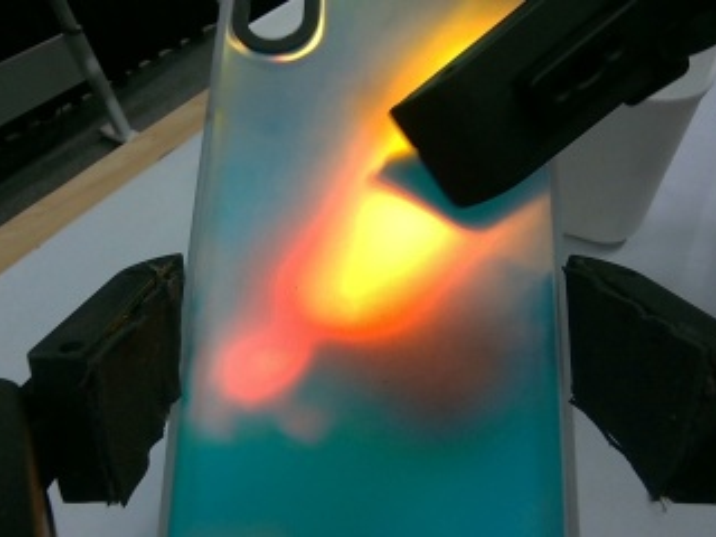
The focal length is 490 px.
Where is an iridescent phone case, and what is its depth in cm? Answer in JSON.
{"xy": [368, 424], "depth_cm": 8.5}
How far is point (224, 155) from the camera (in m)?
0.10
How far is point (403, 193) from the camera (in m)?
0.09
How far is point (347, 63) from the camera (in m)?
0.10
